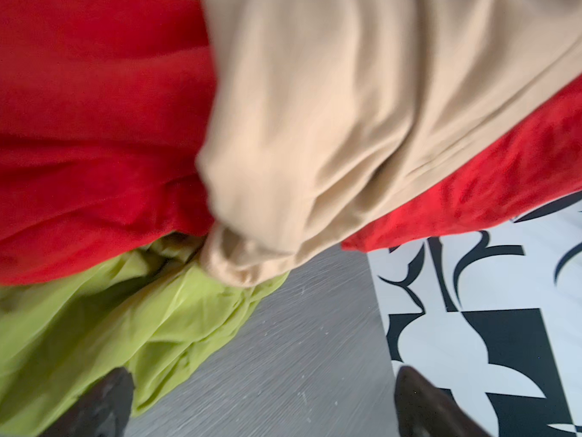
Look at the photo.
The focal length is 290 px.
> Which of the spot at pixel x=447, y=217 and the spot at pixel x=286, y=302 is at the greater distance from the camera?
The spot at pixel x=286, y=302.
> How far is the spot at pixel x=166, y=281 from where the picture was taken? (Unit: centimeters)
Estimated at 19.8 cm.
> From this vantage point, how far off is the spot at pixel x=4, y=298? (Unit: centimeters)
I'd estimate 14.1 cm.
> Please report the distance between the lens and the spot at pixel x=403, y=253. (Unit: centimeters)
The spot at pixel x=403, y=253 sits about 78.1 cm away.
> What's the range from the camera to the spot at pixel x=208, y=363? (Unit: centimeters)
That's 28.0 cm.
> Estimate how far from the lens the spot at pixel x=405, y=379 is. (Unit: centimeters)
The camera is 9.1 cm from the spot at pixel x=405, y=379.
